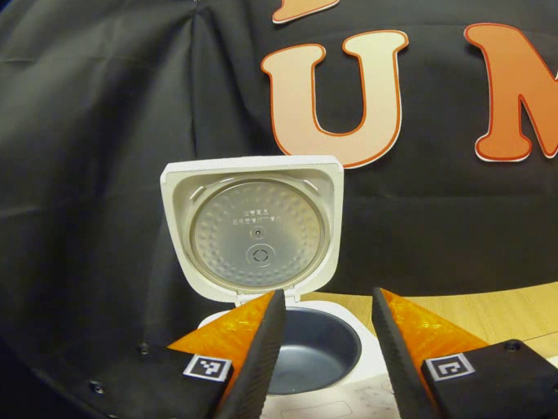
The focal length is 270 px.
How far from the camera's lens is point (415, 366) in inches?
2.66

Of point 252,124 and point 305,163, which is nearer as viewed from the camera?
point 305,163

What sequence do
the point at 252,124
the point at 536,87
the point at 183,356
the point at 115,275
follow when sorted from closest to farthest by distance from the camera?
the point at 183,356, the point at 536,87, the point at 115,275, the point at 252,124

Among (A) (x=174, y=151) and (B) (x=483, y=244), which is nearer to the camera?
(B) (x=483, y=244)

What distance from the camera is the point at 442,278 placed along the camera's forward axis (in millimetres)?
463

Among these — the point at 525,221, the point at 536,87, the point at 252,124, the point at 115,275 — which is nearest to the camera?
the point at 536,87

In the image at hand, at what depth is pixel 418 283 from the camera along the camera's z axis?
0.50 m

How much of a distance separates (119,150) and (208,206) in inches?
16.11

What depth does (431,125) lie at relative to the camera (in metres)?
0.38

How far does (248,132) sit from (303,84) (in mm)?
235

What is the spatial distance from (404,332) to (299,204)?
27.0 cm

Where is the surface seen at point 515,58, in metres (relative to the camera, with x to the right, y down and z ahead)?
(0.403, -0.294, 0.235)

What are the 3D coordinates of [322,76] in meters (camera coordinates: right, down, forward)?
(0.082, -0.309, 0.464)

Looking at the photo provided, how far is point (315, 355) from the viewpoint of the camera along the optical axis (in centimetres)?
37.0

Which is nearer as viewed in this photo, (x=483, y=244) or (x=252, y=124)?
(x=483, y=244)

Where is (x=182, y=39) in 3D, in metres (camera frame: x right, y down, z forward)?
(-0.361, -0.623, 0.662)

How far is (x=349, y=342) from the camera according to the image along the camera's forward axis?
0.988ft

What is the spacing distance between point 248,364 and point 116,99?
704mm

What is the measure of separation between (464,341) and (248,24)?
2.819ft

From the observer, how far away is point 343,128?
46.8 centimetres

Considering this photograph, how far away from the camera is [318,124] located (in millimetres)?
496

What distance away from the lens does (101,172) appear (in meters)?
0.51

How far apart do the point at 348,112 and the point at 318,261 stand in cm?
31.7
